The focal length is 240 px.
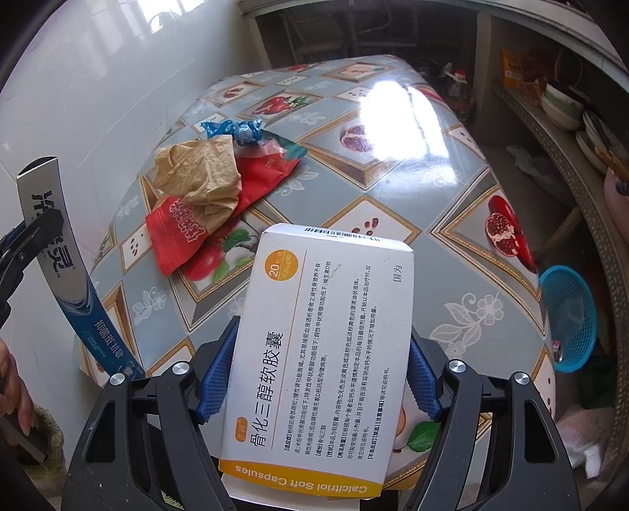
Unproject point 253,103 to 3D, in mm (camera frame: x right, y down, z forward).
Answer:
(-136, -312, 399)

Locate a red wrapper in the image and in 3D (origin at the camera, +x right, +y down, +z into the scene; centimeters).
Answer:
(189, 228), at (-15.0, -3.4, 24.4)

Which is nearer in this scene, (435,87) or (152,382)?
(152,382)

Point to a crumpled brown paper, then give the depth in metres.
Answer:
(201, 177), 0.216 metres

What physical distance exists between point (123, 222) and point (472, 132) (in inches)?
49.64

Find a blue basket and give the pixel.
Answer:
(570, 318)

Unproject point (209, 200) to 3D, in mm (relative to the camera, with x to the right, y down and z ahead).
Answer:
(-109, -57, 213)

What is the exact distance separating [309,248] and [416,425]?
0.431ft

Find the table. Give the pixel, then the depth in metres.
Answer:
(452, 204), 0.190 metres

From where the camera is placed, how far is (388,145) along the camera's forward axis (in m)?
0.250

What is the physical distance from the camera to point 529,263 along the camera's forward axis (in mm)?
153

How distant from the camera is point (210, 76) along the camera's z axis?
55.8 cm

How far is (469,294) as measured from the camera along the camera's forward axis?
0.151 m

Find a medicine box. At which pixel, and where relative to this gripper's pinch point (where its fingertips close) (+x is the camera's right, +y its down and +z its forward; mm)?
(326, 346), offset (1, -3, -41)

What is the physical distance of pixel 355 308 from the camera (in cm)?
9.3

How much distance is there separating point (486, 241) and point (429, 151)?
12.4 centimetres

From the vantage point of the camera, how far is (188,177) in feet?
0.738

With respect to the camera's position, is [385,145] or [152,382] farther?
[385,145]

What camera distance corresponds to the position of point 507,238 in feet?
0.530

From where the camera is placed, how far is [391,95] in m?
0.315

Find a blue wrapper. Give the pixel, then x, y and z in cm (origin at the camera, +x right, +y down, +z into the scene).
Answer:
(240, 132), at (-9.3, -14.6, 24.1)

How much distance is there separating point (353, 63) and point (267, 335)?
24.33 inches

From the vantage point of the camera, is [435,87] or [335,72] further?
[435,87]
